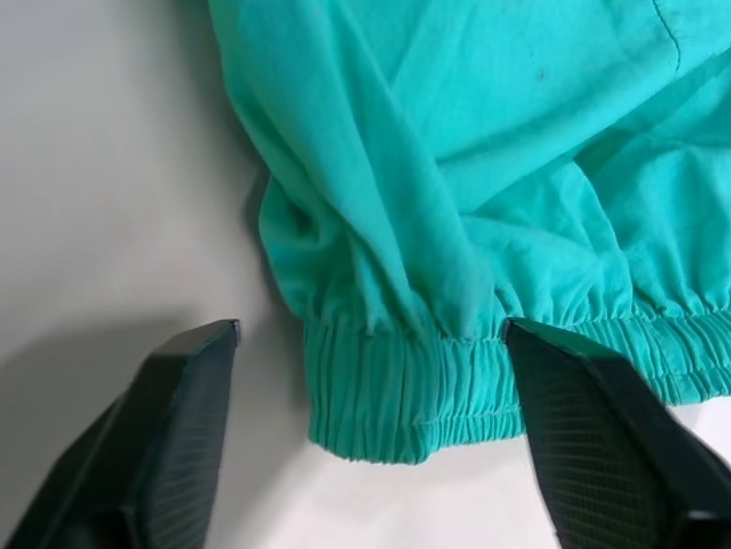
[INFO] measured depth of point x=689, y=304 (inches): 6.0
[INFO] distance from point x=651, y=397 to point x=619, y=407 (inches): 0.2
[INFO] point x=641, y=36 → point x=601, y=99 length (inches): 1.1
